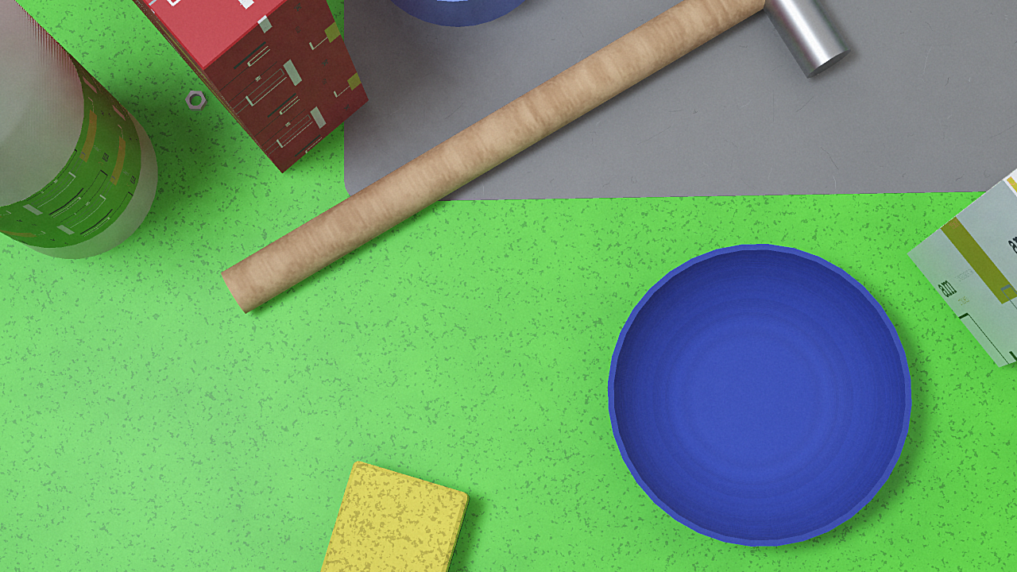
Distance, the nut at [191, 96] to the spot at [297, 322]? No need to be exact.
5 inches.
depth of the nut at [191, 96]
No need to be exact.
38 inches.
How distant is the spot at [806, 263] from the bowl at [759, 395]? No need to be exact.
3 inches.
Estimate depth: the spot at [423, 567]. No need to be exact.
36 inches.
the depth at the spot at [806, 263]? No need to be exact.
36 inches.
